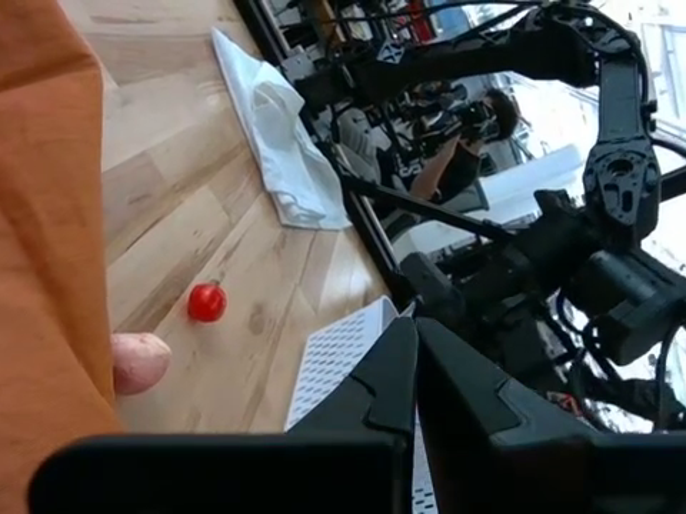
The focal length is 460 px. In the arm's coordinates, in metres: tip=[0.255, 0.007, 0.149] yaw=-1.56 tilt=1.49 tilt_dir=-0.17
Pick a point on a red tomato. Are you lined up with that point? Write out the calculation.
Red tomato: at (207, 300)
Going straight down, the gripper lands at: (27, 484)
Gap right in the picture ≈ 0.041 m
Gap up in the picture ≈ 0.161 m
Picture right, in the arm's axes = (cos(yaw), sin(yaw)) = (cos(-1.56), sin(-1.56)) = (0.011, -1.000)
Picture up, in the arm's axes = (-sin(yaw), cos(yaw)) = (1.000, 0.011)
Move = gap right · picture right + gap up · picture up = 0.041 · (0.011, -1.000) + 0.161 · (1.000, 0.011) = (0.161, -0.039) m
Goal = tip + move = (0.255, 0.007) + (0.161, -0.039) = (0.416, -0.032) m
Length of the move = √(0.161² + (-0.039)²) = 0.166 m
Lined up (within 0.02 m)? 0.166 ≥ 0.02, so no
